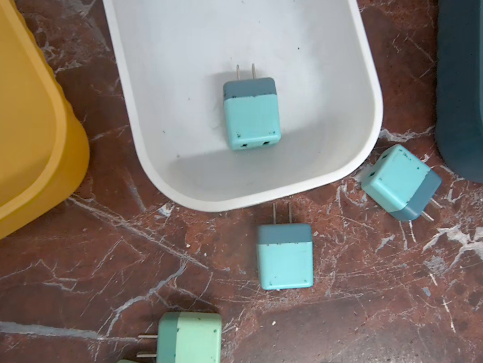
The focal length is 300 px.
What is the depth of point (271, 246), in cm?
22.6
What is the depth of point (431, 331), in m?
0.257
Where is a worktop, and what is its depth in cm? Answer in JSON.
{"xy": [469, 314], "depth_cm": 26.1}
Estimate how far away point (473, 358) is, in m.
0.258
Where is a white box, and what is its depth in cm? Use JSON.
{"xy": [369, 95], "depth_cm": 20.3}
